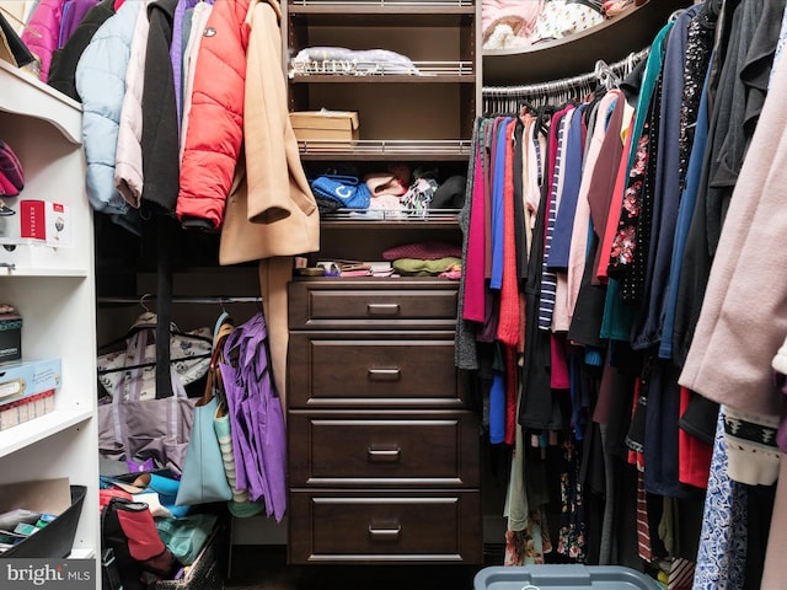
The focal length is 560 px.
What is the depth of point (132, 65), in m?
1.57
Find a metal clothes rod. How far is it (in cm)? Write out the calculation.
Position in the image: (561, 84)
Endpoints: (483, 102), (649, 52)
Apparent size = √((649 − 483)² + (102 − 52)²) = 173 px
True size ≈ 62.5 cm
Depth = focal length × true size / apparent size = 560 × 62.5 / 173 = 202.3 cm
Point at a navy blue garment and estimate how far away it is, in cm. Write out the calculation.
Position in the image: (684, 225)
Endpoints: (662, 358), (708, 78)
Apparent size = √((708 − 662)² + (358 − 78)²) = 284 px
True size ≈ 59.1 cm
Depth = focal length × true size / apparent size = 560 × 59.1 / 284 = 116.5 cm
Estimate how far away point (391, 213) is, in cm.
197.4
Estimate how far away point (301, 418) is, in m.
1.82
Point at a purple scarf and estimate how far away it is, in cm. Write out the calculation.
Position in the image: (256, 416)
Endpoints: (241, 325), (276, 519)
Apparent size = √((276 − 241)² + (519 − 325)²) = 197 px
True size ≈ 64.4 cm
Depth = focal length × true size / apparent size = 560 × 64.4 / 197 = 183.1 cm
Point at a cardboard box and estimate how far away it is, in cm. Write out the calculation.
Position in the image: (325, 125)
Endpoints: (290, 122), (358, 125)
Apparent size = √((358 − 290)² + (125 − 122)²) = 68 px
True size ≈ 23.7 cm
Depth = focal length × true size / apparent size = 560 × 23.7 / 68 = 195.2 cm
